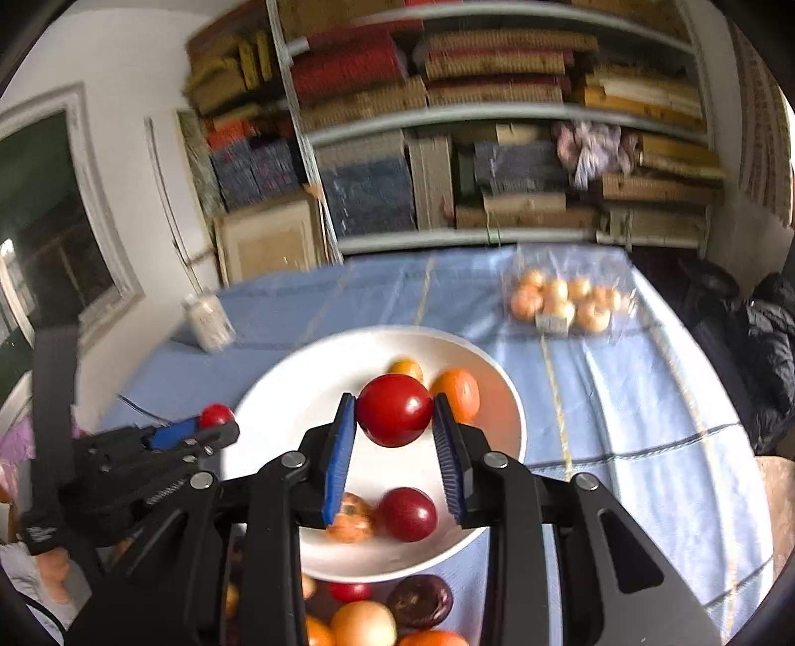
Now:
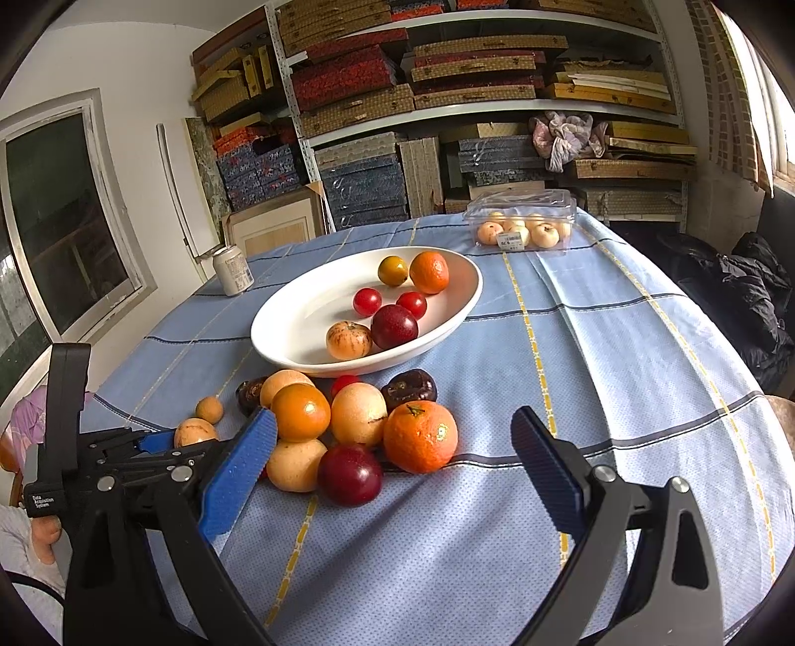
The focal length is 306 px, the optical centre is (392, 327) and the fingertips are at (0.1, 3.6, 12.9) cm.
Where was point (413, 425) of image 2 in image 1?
out of view
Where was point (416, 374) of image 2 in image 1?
[431, 587]
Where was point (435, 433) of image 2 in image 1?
out of view
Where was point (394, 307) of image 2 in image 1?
[406, 493]
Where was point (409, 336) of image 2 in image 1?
[423, 530]
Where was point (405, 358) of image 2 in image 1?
[418, 564]
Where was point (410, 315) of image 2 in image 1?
[426, 503]
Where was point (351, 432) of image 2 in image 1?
out of view
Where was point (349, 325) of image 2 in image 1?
[347, 509]
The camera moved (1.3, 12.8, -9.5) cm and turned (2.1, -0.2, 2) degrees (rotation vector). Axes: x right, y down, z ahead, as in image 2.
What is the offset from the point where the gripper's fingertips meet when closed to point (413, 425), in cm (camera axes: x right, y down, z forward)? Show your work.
Same point in image 1: out of view, so can't triangulate
Estimated depth ≈ 17.0 cm
Right of the camera ≈ 1.2 cm
Down from the camera ≈ 5.7 cm
Offset = (right, down, depth) - fingertips = (1.2, 5.7, 17.0) - (0.1, 3.6, 12.9) = (1.1, 2.1, 4.1) cm
If I closed now, would that point be between the fingertips? no
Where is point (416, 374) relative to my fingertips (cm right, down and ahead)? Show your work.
Same point in image 1: (431, 587)
Lens distortion: too large to triangulate
Estimated depth ≈ 22.6 cm
Right of the camera = (x - centre x) · depth / focal length = (416 - 392) · 22.6 / 306 = 1.8 cm
Down from the camera = (y - centre y) · depth / focal length = (374 - 327) · 22.6 / 306 = 3.5 cm
Offset = (right, down, depth) - fingertips = (1.8, 3.5, 22.6) - (0.1, 3.6, 12.9) = (1.7, -0.1, 9.7) cm
If I closed now, would that point be between the fingertips? no
